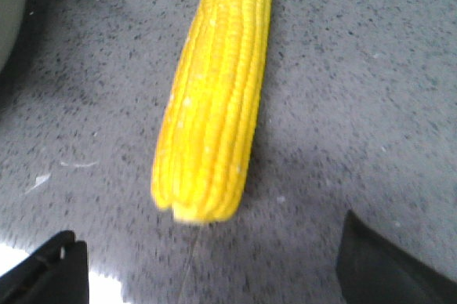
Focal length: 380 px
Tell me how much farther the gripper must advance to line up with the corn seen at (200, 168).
7.9 centimeters.
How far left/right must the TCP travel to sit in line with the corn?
Left by 0.5 centimeters.
